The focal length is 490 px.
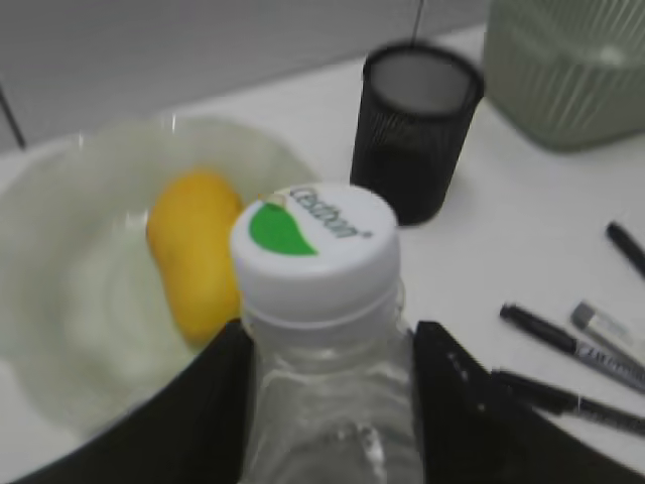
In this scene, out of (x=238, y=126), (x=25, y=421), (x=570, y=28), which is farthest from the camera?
(x=570, y=28)

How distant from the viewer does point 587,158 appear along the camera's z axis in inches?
15.92

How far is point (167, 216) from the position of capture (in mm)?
298

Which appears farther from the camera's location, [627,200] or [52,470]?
[627,200]

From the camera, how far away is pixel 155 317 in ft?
0.979

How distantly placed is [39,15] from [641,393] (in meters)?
0.470

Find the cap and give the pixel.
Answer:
(314, 243)

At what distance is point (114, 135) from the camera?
34.2cm

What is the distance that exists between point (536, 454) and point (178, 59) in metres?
0.436

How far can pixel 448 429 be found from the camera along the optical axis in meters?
0.089

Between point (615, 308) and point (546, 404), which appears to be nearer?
point (546, 404)

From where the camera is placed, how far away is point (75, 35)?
0.384 metres

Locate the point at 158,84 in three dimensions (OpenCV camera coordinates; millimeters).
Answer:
(-144, -123, 437)

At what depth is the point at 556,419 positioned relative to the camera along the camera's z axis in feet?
0.907

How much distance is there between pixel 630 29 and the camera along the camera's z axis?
1.659ft

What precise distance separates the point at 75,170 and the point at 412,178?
223mm

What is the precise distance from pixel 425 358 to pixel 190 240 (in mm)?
204

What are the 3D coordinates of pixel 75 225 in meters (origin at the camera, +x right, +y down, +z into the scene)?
(-0.162, 0.001, 0.326)
